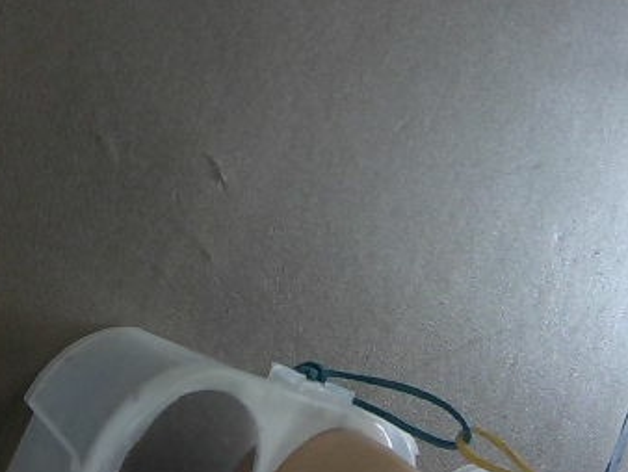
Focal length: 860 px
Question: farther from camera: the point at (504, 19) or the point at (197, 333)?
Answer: point at (504, 19)

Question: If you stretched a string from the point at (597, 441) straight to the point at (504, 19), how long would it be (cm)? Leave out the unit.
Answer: 21.1

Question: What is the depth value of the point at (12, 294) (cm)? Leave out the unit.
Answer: 18.2

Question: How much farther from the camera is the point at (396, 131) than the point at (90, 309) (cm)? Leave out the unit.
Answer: 5.9

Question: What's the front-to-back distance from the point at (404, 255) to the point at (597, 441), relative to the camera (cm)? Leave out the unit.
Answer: 12.6

